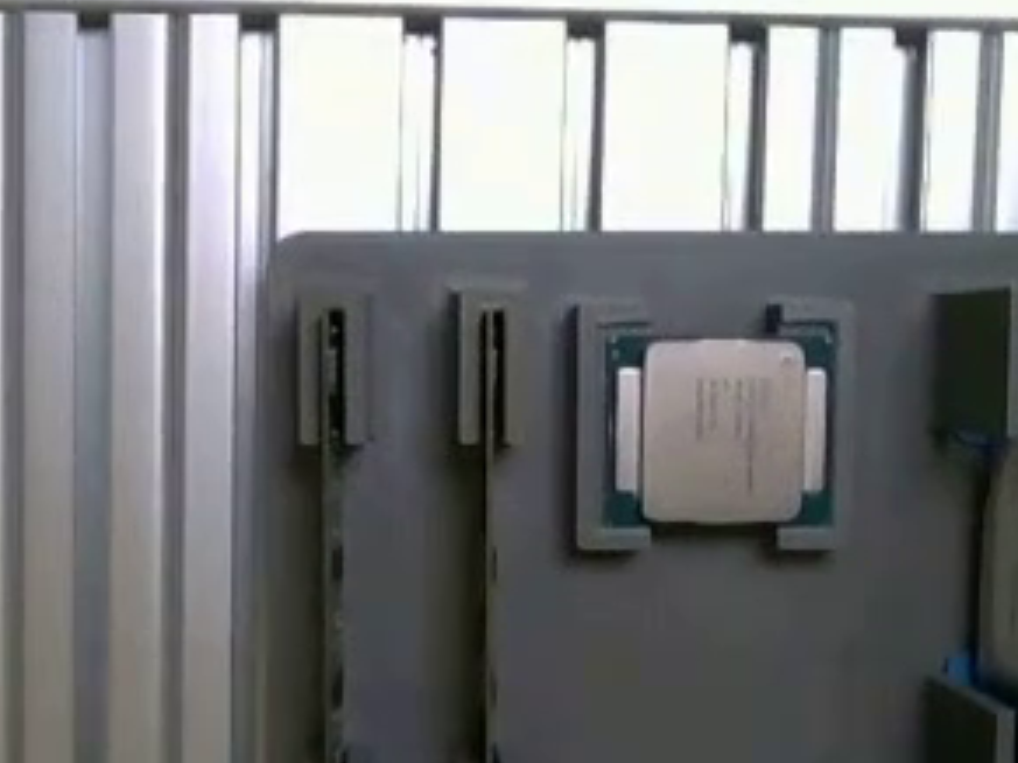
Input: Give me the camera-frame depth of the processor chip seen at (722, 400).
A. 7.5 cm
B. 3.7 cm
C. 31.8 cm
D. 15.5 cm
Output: C
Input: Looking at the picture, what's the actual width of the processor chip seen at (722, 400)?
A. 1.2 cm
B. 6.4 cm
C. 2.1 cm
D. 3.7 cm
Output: D
